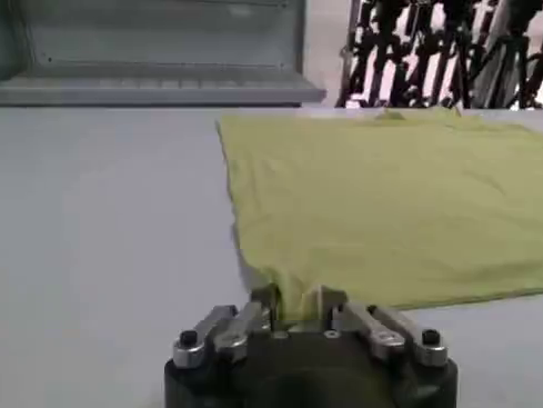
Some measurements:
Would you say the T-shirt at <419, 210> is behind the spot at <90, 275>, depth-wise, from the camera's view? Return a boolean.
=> true
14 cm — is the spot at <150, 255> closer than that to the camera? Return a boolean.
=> false
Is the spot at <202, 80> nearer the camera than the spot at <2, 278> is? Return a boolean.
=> false
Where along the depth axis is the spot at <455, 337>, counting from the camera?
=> 20.7 cm
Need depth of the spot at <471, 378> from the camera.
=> 18.3 cm
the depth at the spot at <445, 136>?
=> 54.9 cm
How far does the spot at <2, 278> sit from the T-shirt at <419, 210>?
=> 32.5 cm
